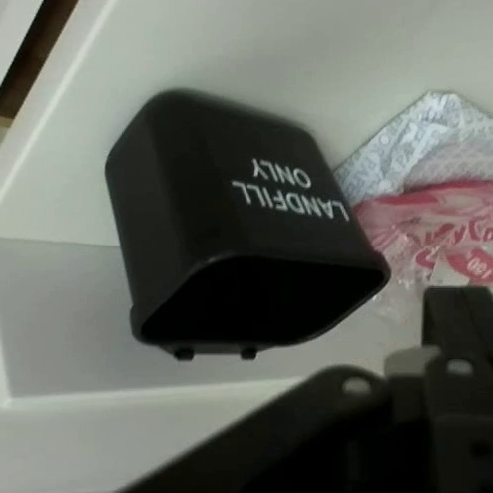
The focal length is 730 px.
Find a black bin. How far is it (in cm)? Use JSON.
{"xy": [247, 206], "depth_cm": 49.4}
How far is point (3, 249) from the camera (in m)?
0.628
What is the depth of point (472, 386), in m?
0.122
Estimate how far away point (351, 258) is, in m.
0.537
